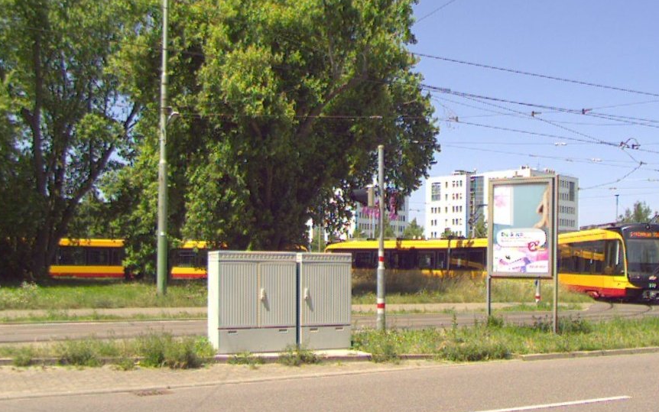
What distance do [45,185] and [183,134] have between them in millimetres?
15829

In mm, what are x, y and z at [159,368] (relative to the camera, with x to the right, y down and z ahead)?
(-2461, 2268, 10809)

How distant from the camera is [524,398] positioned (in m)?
8.45

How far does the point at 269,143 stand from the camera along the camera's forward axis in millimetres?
26822

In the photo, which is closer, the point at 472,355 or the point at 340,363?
the point at 340,363

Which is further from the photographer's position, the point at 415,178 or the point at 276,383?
the point at 415,178

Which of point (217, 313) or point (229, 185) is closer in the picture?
point (217, 313)

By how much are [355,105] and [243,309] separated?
20416 millimetres

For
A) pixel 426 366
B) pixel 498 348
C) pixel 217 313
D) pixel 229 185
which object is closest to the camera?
pixel 426 366

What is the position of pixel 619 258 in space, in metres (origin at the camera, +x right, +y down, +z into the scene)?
(12.38, 2.17, 31.82)

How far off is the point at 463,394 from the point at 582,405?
137 centimetres

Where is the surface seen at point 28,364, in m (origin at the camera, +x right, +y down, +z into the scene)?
(-4.31, 2.19, 10.72)

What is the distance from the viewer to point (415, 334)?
13643 millimetres

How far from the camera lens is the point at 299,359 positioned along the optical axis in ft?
38.7

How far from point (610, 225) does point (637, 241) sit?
1.68 metres

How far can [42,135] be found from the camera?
42115 mm

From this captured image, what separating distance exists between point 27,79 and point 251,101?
21.2 meters

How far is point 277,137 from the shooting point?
2793cm

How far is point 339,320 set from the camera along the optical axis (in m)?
13.1

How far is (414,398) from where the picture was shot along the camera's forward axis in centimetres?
850

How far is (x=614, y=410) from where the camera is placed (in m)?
7.64

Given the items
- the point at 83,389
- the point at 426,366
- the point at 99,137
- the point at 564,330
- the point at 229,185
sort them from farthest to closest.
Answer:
the point at 99,137 → the point at 229,185 → the point at 564,330 → the point at 426,366 → the point at 83,389

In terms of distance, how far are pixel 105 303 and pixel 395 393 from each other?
14.9 metres
